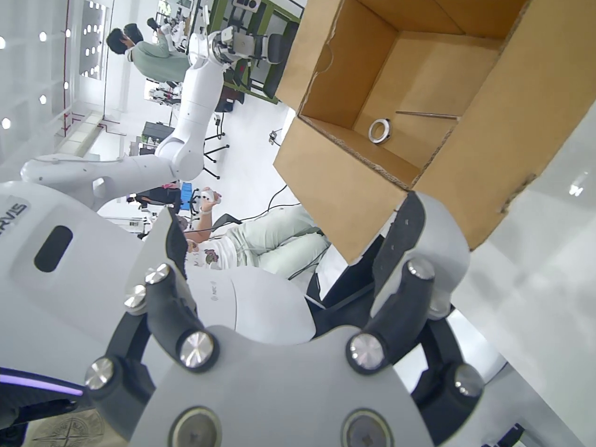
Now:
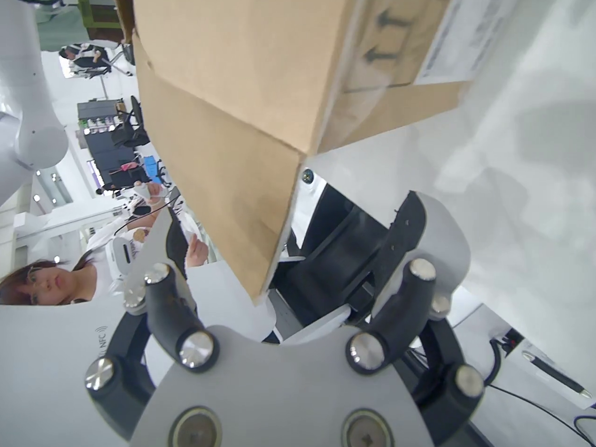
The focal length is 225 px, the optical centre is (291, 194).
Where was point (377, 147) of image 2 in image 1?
hidden
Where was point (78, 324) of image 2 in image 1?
[193, 275]
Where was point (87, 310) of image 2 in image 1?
[196, 269]
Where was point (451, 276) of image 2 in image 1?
on the gripper
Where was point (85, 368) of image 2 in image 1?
[198, 304]
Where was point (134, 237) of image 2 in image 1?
hidden
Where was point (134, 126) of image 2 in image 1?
hidden
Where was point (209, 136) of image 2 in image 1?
[357, 184]
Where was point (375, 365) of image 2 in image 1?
on the gripper
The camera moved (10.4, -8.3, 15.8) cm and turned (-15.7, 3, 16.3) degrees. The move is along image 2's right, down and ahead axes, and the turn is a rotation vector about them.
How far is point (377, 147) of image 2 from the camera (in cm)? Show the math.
Same point in image 1: hidden, so can't triangulate
Depth by eye ≈ 23.1 cm
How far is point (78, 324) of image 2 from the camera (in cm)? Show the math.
Same point in image 1: (193, 275)
Lens distortion: too large to triangulate
Depth by eye ≈ 26.1 cm
